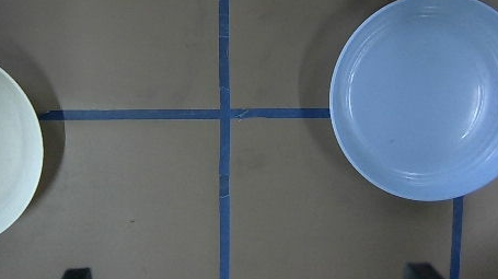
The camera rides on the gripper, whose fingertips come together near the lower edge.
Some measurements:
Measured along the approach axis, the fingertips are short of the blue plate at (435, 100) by 35.2 centimetres.
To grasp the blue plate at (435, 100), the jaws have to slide right.
